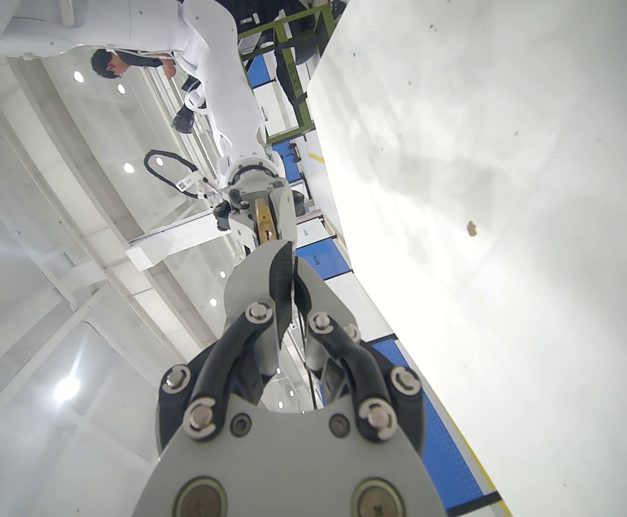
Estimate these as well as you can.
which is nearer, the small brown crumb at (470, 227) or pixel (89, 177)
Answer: the small brown crumb at (470, 227)
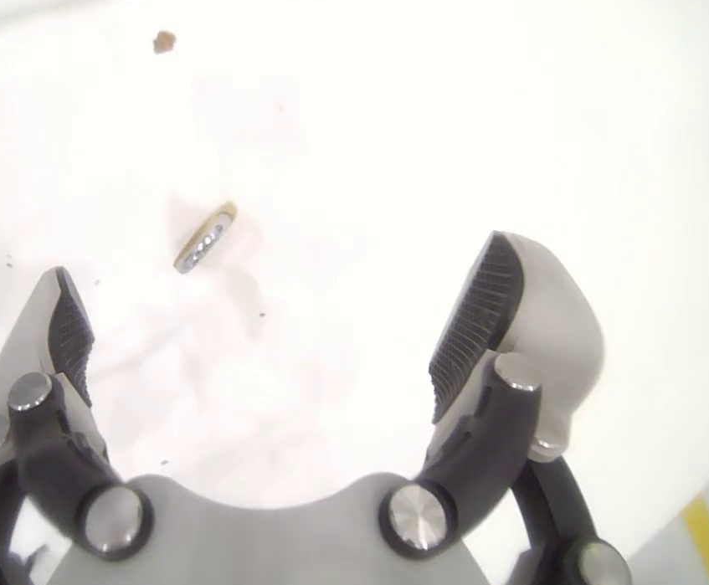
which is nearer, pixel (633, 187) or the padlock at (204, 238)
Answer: the padlock at (204, 238)
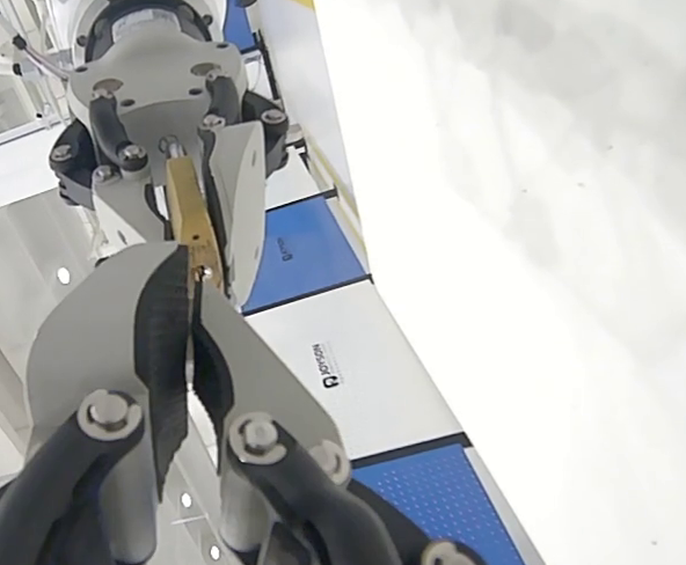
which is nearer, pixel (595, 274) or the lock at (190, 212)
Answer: the lock at (190, 212)
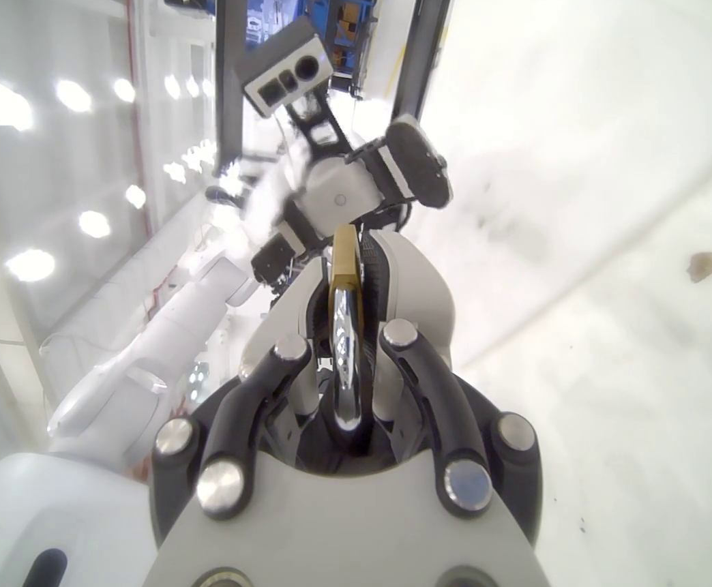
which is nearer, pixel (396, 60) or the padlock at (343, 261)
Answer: the padlock at (343, 261)
